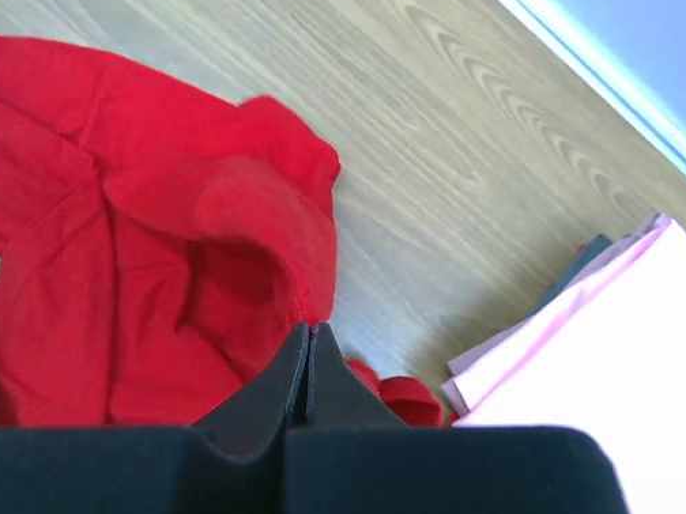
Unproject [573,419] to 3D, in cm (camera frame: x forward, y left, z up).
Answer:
(33.6, -14.5, -10.3)

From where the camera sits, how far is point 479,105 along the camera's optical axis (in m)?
0.449

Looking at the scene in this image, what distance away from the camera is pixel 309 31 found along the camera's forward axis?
433mm

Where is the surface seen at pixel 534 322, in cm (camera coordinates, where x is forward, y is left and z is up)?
(35.8, -12.7, -4.4)

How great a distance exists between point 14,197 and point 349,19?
0.290 m

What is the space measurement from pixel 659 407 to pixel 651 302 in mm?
67

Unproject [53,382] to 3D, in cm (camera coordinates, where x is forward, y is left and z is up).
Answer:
(36.2, 20.0, -8.7)

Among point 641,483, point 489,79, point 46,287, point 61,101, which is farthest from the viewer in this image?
point 489,79

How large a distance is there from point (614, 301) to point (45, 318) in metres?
0.381

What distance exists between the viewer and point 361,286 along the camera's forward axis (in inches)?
16.47

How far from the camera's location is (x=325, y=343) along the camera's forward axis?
0.127 meters

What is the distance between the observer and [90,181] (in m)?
0.383

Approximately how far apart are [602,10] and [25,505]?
1.713 ft

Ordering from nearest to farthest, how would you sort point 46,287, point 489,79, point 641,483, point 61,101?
point 641,483
point 46,287
point 61,101
point 489,79

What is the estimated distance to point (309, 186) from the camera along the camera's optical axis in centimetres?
41.0

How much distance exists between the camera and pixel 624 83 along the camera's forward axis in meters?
0.472

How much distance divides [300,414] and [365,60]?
39.4 centimetres

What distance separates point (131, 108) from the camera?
0.403 metres

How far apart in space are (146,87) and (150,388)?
0.742ft

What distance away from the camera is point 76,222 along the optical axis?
369 millimetres

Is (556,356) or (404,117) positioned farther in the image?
(404,117)

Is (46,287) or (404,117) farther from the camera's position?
(404,117)

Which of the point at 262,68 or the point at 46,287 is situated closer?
the point at 46,287
